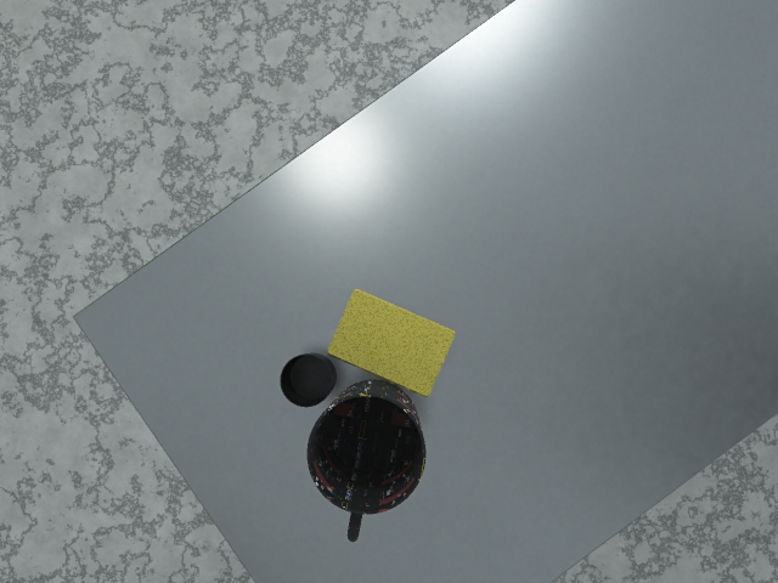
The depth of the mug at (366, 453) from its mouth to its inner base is 5 inches.
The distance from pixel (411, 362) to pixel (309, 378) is 4 inches.
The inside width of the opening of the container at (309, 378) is 2 inches.
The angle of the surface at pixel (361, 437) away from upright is 90 degrees.
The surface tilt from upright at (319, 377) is 90 degrees.
